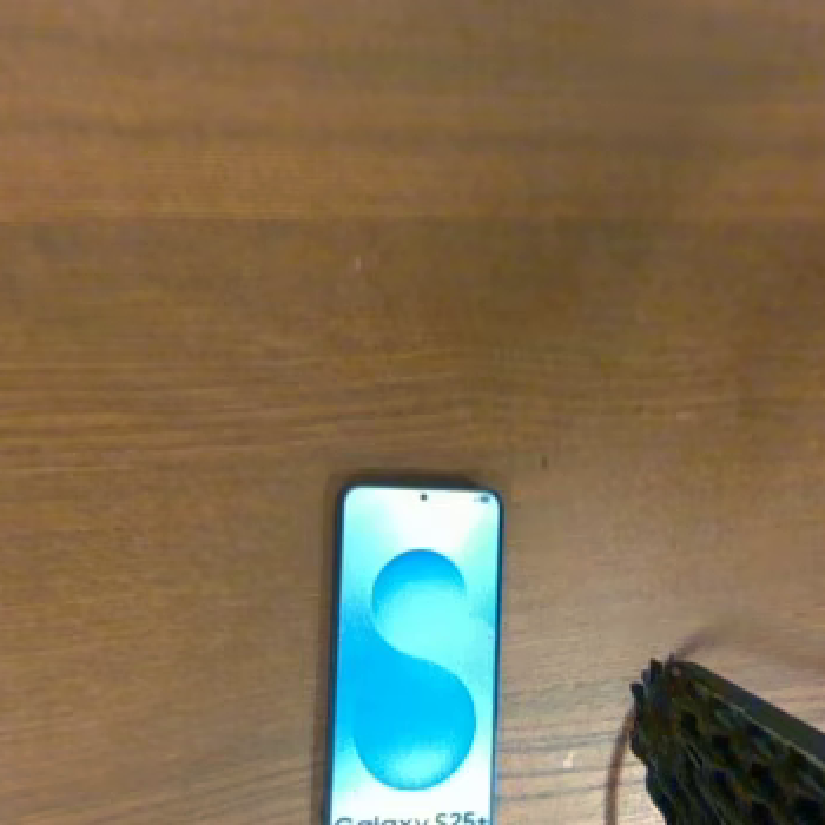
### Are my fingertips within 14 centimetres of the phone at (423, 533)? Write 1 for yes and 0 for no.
0

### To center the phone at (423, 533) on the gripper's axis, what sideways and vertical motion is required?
5.4 centimetres right, 11.8 centimetres down

